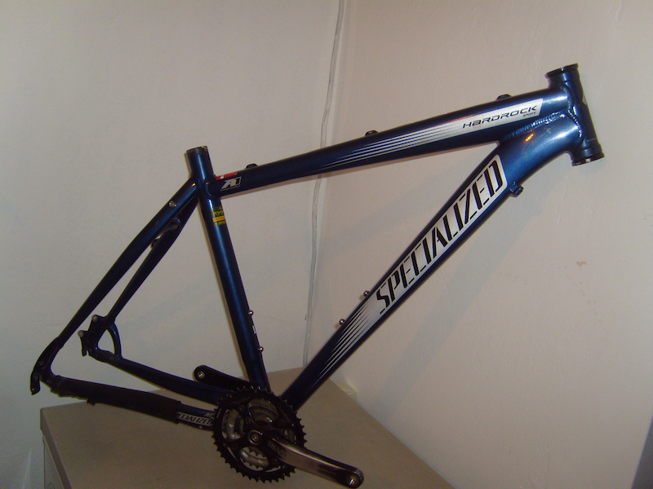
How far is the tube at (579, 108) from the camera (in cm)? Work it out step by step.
Edge pixels: (561, 67), (588, 162)
Actual size ≈ 13.5 cm
Size in pixels = √((588 - 561)² + (162 - 67)²) = 99 px
Focal length ≈ 660 px
Depth = focal length × actual size / size in pixels = 660 × 13.5 / 99 = 90.0 cm
